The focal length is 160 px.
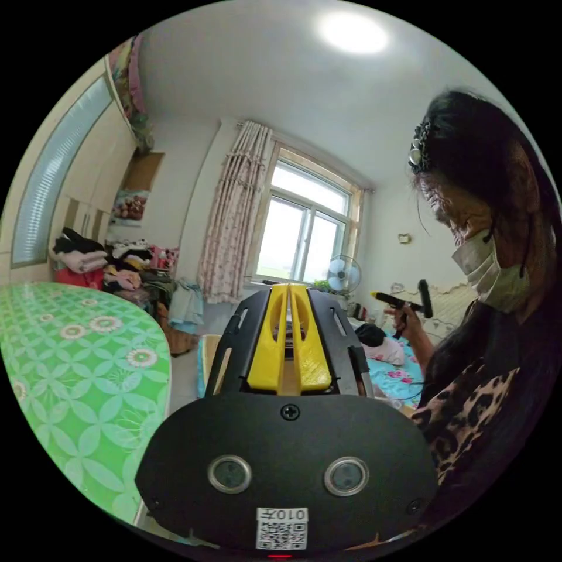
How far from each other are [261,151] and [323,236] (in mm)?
1707

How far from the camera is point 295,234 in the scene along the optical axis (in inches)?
101.10

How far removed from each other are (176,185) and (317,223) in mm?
2266

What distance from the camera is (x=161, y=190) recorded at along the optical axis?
5.286 feet

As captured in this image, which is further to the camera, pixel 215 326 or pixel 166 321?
pixel 215 326

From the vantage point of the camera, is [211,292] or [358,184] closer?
[211,292]

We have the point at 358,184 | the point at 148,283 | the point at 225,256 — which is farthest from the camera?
the point at 358,184

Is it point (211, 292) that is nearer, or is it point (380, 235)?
point (211, 292)

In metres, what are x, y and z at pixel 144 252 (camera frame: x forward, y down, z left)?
(1.387, -0.374, 1.527)

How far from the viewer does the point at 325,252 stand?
279.5cm

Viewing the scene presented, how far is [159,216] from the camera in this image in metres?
1.669

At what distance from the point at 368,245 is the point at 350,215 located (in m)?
0.667

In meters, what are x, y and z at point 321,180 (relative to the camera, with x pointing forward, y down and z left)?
(2.500, -1.869, -0.654)

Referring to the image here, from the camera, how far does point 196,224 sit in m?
1.814

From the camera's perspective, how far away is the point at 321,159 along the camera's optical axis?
231.3 centimetres

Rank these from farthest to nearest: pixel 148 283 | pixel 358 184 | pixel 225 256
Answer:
pixel 358 184, pixel 225 256, pixel 148 283

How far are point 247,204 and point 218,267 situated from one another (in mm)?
890

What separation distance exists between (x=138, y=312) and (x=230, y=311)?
1.600 meters

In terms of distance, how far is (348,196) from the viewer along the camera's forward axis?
110.50 inches

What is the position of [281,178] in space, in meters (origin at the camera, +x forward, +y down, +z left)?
(2.286, -1.715, 0.043)

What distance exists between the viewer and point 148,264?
57.23 inches

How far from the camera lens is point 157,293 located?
144.1 centimetres

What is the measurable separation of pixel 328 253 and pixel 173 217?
8.196 feet
